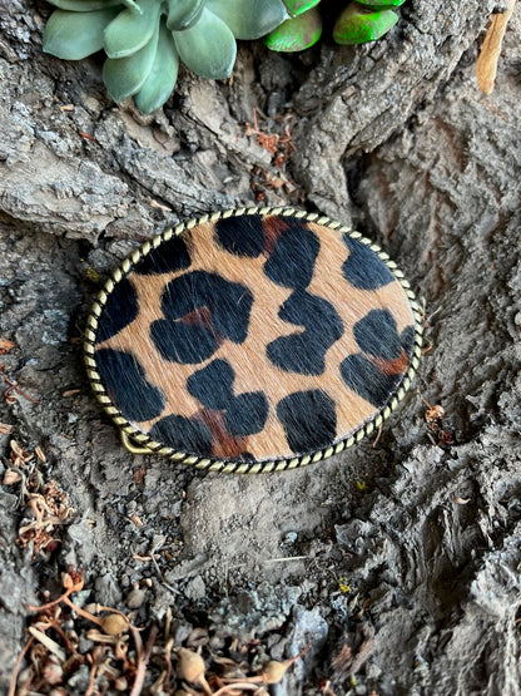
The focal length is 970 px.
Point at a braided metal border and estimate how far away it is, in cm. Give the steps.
Location: (242, 465)
Edges: (87, 370), (422, 332)
Apparent span = sqrt((422 - 87)**2 + (370 - 332)**2) = 337 px
Real span ~ 9.1 cm
Depth = focal length * real span / apparent span = 970 * 9.1 / 337 = 26.2 cm
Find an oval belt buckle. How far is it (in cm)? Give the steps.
Location: (253, 341)
Edges: (85, 359), (421, 321)
Apparent span = sqrt((421 - 85)**2 + (359 - 321)**2) = 338 px
Real span ~ 9.3 cm
Depth = focal length * real span / apparent span = 970 * 9.3 / 338 = 26.7 cm
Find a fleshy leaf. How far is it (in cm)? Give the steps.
Location: (159, 74)
Edges: (148, 113), (170, 31)
Apparent span = sqrt((170 - 148)**2 + (113 - 31)**2) = 85 px
Real span ~ 2.2 cm
Depth = focal length * real span / apparent span = 970 * 2.2 / 85 = 25.1 cm
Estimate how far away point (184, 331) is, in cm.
26.6
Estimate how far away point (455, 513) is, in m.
0.26
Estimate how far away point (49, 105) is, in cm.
25.6
